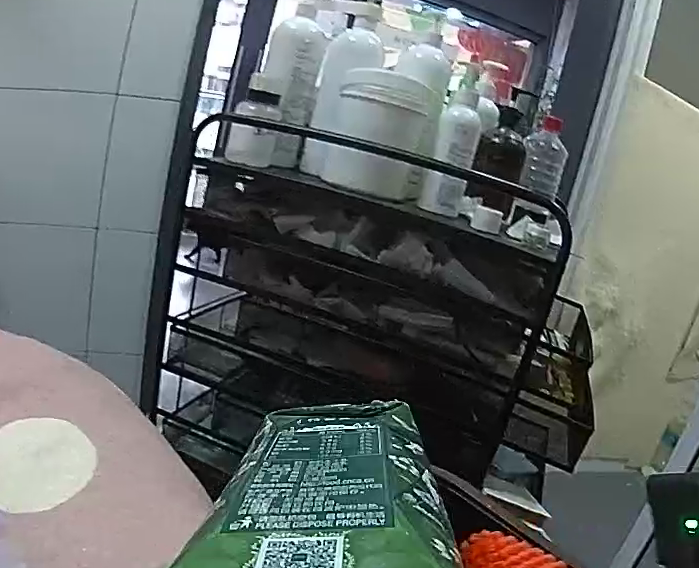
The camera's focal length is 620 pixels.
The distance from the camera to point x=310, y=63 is 82.2 cm.
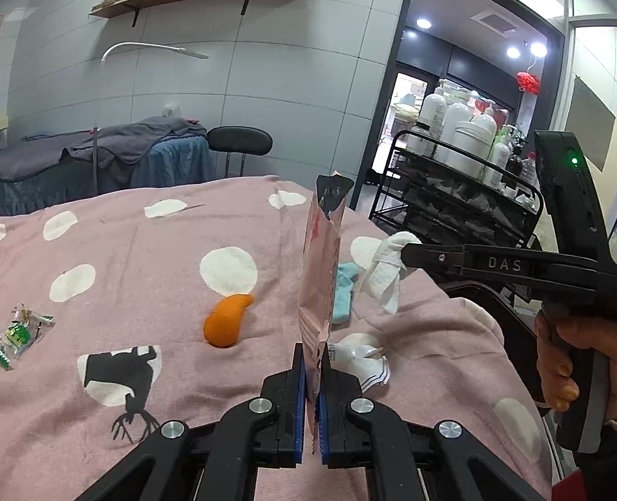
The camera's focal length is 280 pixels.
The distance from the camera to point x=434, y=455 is 5.5 cm.
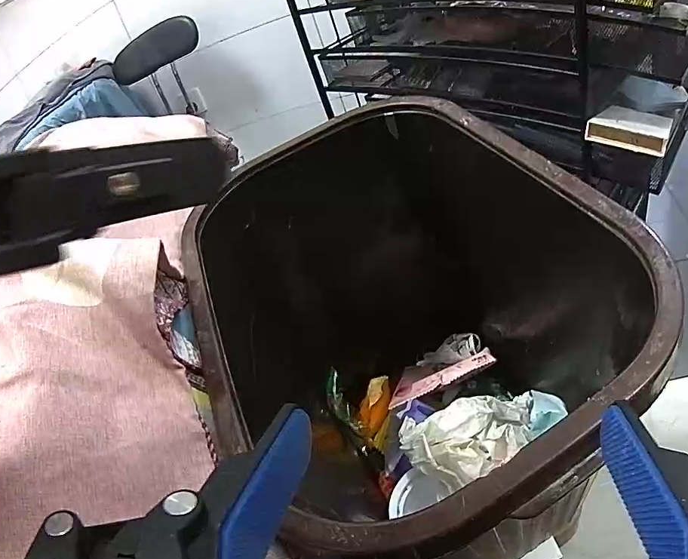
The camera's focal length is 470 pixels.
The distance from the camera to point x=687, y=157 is 105.0 cm.
